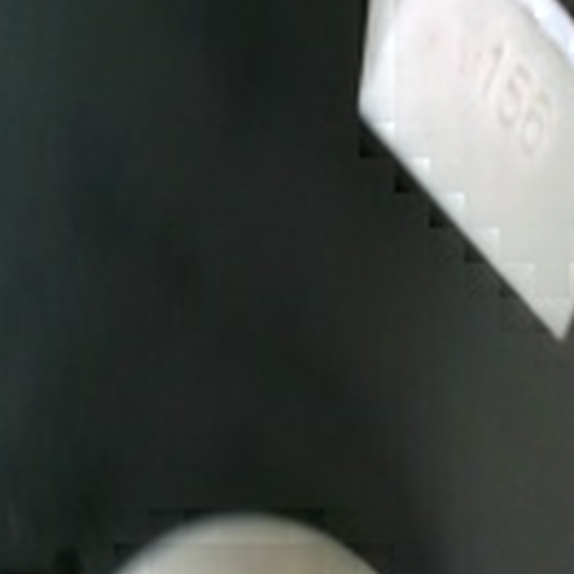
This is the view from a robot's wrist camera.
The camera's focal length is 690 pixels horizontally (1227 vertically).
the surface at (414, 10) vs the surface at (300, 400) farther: the surface at (300, 400)
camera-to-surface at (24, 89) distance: 5.0 inches
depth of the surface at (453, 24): 3.6 inches
